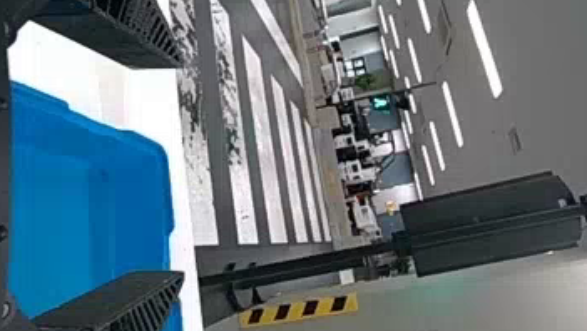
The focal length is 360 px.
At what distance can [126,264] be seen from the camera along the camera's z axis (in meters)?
0.47

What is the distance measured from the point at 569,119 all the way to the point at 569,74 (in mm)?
378

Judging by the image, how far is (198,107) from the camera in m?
2.56

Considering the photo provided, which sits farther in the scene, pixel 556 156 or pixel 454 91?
pixel 454 91

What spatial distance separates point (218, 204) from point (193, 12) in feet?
4.91

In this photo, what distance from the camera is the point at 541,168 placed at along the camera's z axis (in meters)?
3.53

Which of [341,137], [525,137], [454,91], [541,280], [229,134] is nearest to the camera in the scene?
[541,280]

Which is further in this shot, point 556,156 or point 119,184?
point 556,156

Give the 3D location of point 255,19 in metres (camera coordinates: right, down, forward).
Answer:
(-0.484, -1.867, 4.664)

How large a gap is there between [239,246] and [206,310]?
2.210 feet

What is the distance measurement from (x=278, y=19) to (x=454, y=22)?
2.85 metres

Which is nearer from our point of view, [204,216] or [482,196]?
[482,196]

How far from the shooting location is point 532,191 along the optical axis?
1537mm

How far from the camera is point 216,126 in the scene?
2.79 meters

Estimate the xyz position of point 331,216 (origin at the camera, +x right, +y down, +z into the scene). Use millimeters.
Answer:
(768, 1010, 7155)

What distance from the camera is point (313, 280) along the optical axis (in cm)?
467.2

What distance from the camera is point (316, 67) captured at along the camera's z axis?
7850mm

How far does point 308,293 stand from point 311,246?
94.47 inches

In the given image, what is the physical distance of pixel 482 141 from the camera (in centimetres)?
514.7

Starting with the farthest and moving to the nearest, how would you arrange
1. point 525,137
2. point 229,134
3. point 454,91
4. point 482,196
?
point 454,91 > point 525,137 > point 229,134 > point 482,196

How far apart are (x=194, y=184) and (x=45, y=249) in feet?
6.29

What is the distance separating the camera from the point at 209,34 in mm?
3062

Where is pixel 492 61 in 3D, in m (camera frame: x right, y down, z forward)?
(2.361, -1.242, 4.156)
